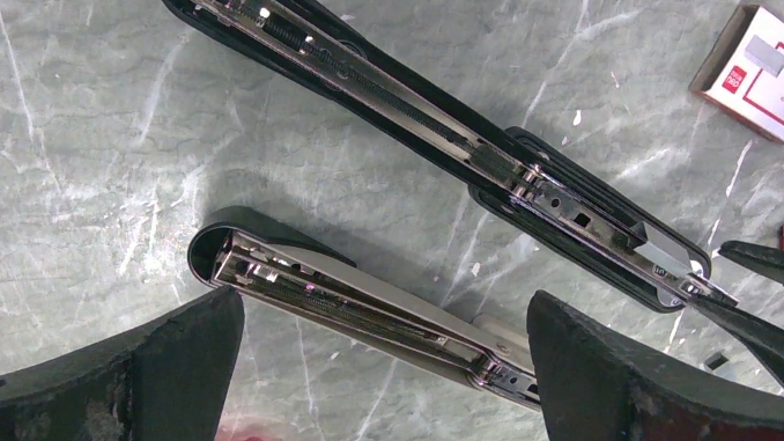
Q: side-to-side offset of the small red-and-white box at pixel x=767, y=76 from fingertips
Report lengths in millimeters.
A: right 168 millimeters
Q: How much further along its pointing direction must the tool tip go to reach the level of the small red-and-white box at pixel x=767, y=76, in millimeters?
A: 115 millimeters
